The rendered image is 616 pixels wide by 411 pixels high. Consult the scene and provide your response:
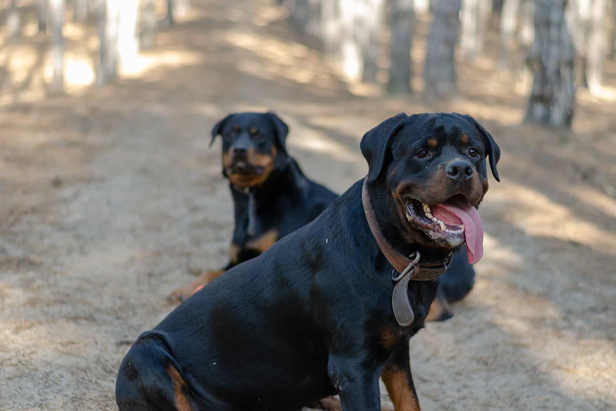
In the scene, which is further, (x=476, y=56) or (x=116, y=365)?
(x=476, y=56)

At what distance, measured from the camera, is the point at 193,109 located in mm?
15102

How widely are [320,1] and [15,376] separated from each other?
3105 cm

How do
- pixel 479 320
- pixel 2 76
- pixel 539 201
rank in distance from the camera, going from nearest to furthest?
pixel 479 320 → pixel 539 201 → pixel 2 76

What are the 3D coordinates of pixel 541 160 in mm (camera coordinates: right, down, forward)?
(3932, -760, 10672)

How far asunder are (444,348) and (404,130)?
8.24 feet

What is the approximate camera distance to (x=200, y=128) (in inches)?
532

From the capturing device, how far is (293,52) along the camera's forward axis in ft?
88.2

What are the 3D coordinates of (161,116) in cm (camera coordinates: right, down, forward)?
(-336, -204, 1452)

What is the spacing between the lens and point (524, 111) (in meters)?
14.3

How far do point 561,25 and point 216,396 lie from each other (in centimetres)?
1030

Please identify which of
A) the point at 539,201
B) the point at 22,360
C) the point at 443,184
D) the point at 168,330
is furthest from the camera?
the point at 539,201

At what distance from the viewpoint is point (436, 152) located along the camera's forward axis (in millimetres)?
3238

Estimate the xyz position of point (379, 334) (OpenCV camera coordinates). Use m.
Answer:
(0.34, 0.62, 3.07)

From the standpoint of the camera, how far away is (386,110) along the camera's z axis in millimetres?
14875

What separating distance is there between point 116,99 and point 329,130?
19.4ft

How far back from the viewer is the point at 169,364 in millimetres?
3494

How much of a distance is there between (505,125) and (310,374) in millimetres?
10371

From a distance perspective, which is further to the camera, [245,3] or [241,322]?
[245,3]

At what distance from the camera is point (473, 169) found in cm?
311

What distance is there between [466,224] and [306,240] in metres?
0.85

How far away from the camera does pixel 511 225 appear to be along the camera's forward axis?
27.0 ft

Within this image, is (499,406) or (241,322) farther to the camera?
(499,406)
